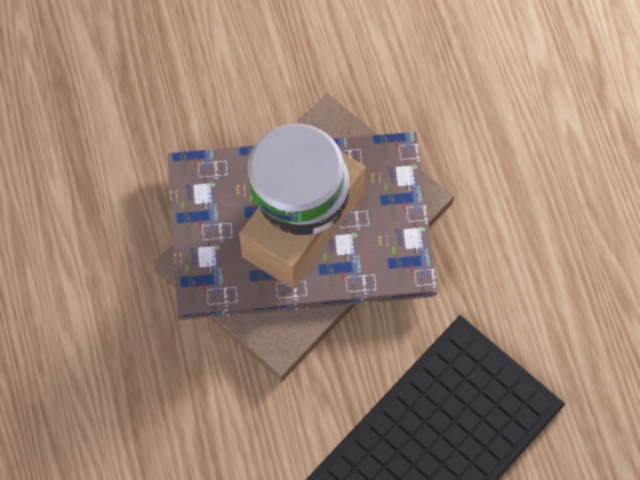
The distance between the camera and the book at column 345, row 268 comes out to 1.47 m.
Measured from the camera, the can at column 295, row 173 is 1.37 m away.
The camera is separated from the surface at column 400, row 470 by 1.42 m.
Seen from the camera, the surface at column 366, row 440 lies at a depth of 1.43 m.
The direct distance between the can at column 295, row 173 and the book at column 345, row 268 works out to 0.15 m.
